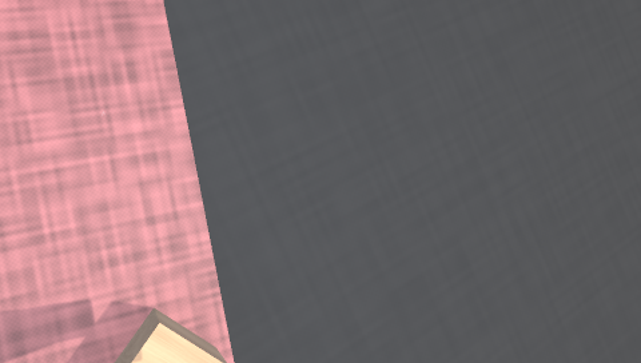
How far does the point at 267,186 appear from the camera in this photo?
0.22 meters

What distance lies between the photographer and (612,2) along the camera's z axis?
298 mm

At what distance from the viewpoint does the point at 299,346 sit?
218mm

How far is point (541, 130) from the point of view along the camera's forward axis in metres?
0.27

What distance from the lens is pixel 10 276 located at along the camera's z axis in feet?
0.59

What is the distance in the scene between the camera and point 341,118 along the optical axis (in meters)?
0.23

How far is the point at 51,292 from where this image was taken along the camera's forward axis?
184 millimetres

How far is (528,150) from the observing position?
0.27 meters

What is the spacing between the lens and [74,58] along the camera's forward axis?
0.626ft
